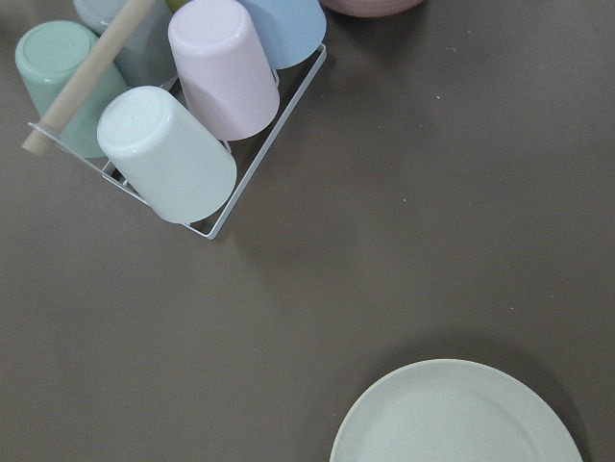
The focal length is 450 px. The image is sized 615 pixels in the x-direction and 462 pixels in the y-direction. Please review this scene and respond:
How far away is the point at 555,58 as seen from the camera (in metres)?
0.441

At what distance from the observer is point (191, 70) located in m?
0.307

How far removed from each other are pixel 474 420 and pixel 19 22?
0.634m

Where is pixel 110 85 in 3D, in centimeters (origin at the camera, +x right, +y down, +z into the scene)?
(-14.8, -11.1, 33.5)

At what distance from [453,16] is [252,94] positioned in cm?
26.0

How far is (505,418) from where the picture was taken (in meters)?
0.373

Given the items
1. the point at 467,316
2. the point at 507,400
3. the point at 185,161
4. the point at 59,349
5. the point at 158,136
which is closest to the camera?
the point at 158,136

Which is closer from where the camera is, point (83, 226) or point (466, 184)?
point (466, 184)

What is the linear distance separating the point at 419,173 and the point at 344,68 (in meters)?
0.135

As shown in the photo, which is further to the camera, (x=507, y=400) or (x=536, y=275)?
(x=536, y=275)

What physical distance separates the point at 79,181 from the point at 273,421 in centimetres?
30.8

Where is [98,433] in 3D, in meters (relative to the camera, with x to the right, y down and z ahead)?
(-0.190, 0.182, 0.405)

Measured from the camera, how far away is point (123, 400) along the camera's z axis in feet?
1.344

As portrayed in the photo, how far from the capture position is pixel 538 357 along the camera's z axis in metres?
0.385

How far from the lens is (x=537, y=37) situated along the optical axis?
448mm

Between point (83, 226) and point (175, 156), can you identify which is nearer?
point (175, 156)

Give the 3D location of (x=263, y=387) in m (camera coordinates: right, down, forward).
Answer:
(-0.040, 0.138, 0.401)

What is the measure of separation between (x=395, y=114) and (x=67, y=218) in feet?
1.138

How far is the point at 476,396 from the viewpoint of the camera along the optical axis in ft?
1.238

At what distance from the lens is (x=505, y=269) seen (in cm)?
40.3

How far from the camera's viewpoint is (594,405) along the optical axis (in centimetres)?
37.3

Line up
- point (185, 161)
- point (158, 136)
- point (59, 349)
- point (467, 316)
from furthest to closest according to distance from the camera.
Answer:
point (59, 349), point (467, 316), point (185, 161), point (158, 136)

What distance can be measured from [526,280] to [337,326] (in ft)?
0.569
